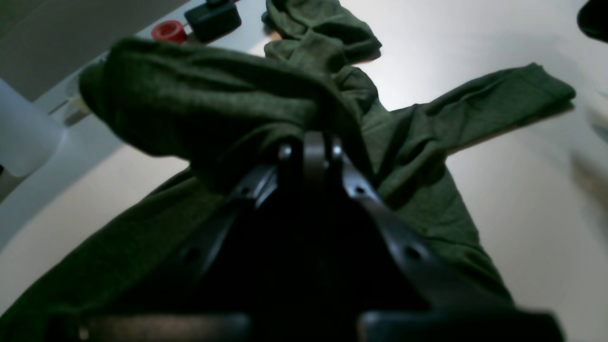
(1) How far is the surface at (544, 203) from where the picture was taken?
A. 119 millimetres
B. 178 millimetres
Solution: B.
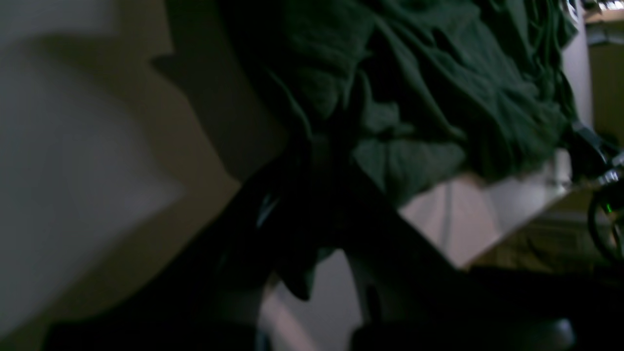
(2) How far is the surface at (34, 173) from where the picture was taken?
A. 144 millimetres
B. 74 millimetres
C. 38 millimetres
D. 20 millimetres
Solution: B.
